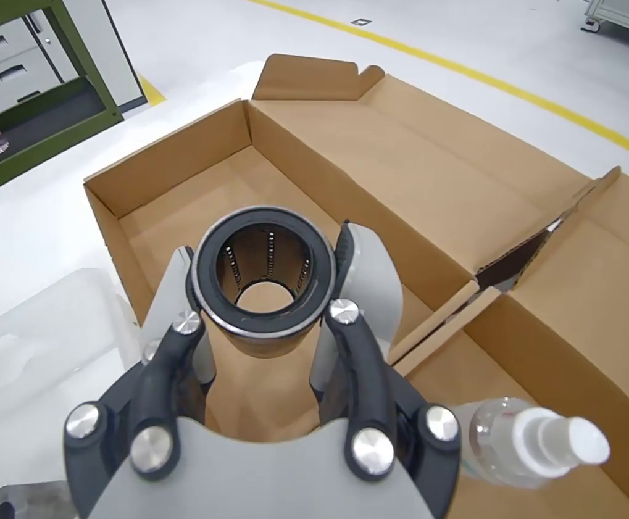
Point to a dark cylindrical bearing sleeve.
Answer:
[264, 283]

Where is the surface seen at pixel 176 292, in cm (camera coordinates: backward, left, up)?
(-9.7, 4.8, -1.2)

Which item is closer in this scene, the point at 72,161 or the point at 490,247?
the point at 490,247

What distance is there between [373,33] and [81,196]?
2.255 meters

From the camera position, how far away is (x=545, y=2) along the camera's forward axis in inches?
89.63

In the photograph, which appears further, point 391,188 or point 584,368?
point 391,188

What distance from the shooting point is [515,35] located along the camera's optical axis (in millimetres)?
1915

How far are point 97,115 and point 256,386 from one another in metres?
0.893

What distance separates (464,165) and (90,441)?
42.0cm

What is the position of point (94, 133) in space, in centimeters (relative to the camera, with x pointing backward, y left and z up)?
(-73.2, 62.4, 35.7)

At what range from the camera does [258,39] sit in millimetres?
1974

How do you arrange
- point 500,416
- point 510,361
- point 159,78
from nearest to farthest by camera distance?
point 500,416 → point 510,361 → point 159,78

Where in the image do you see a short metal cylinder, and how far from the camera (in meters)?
[23,514], 0.153 meters

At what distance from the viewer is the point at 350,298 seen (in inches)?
4.04

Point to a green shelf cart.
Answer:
(55, 130)

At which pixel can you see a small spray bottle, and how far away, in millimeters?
(532, 443), 119 millimeters

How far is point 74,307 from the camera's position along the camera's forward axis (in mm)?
203

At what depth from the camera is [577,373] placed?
195 mm

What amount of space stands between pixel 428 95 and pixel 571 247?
0.284 metres

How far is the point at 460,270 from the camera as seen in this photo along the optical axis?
0.222 meters

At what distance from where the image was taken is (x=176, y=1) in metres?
2.559
